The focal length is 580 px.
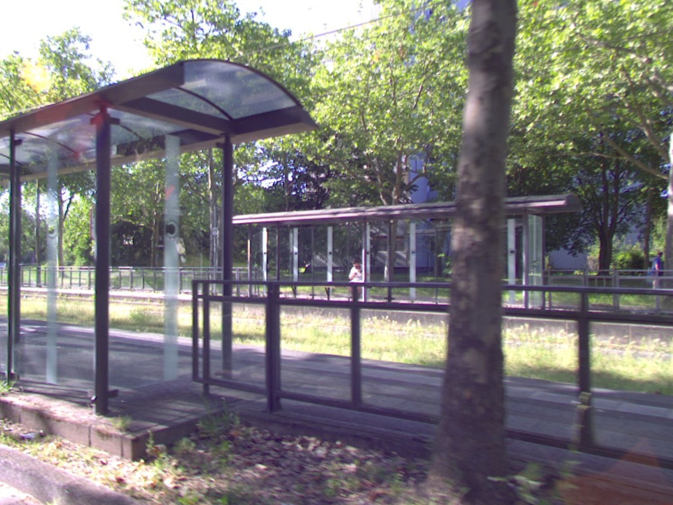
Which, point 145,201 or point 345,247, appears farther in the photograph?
point 145,201

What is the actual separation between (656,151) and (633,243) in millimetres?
22351

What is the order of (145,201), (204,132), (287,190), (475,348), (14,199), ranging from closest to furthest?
(14,199) → (204,132) → (475,348) → (287,190) → (145,201)

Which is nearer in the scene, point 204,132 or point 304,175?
point 204,132

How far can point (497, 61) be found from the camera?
2.94 metres

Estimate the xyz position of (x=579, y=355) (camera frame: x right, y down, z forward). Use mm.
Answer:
(3232, 1353, 8464)

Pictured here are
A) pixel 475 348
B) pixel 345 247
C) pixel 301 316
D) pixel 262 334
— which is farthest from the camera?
pixel 345 247

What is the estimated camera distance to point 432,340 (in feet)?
32.6

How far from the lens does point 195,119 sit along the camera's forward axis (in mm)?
5020

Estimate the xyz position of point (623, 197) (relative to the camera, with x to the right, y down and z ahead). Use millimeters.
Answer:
(18175, -3503, 40692)

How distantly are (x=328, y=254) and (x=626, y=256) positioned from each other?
35201 millimetres

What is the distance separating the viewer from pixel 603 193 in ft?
139

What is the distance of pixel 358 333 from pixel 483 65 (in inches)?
315

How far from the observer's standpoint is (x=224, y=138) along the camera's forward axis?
564 cm

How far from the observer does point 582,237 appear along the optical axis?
49.4 m

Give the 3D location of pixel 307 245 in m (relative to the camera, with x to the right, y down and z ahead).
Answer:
(-2.27, -0.50, 44.06)

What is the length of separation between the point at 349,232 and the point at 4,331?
3216 centimetres

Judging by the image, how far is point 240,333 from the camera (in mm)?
11259

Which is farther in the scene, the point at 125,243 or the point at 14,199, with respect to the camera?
the point at 125,243

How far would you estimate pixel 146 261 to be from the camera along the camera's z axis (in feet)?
202

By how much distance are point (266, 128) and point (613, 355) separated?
19.3ft

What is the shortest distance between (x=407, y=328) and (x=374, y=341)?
113 inches

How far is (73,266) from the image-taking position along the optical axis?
209 ft
